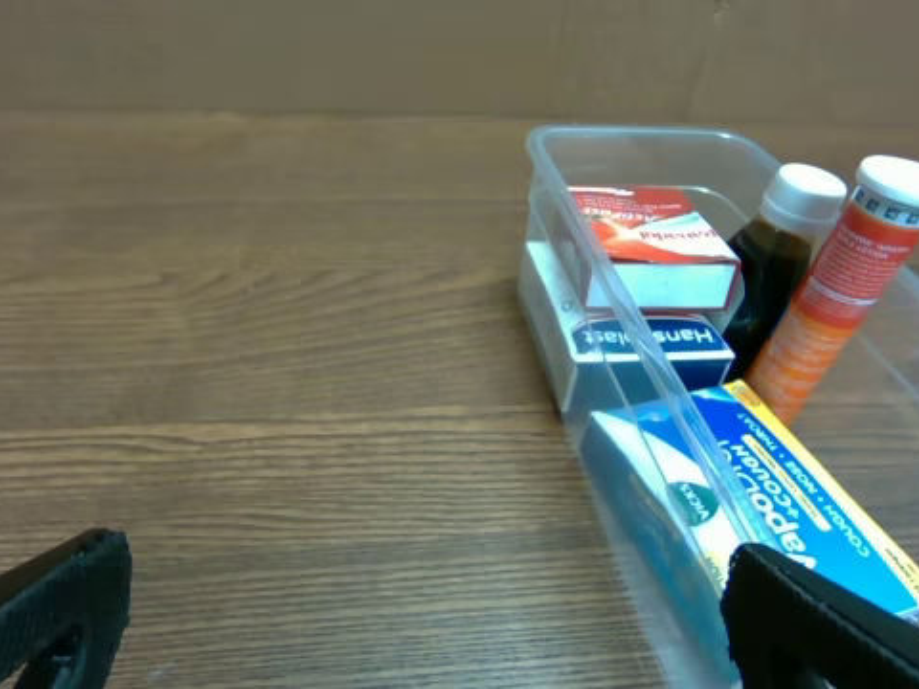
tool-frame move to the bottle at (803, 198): Right: 164 mm, then up: 12 mm, then forward: 199 mm.
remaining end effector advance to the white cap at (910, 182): 154 mm.
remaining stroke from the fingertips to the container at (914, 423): 124 mm.
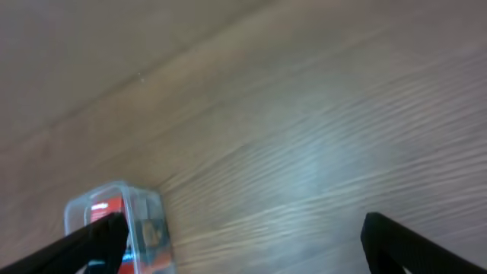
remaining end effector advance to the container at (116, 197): 266 mm.
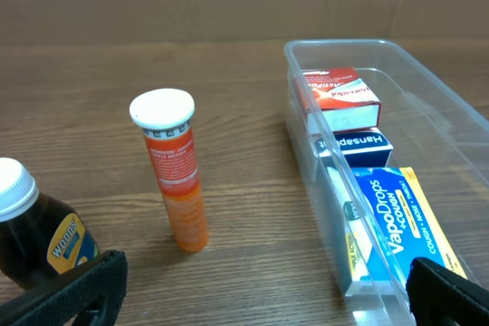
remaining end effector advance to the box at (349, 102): 209 mm.
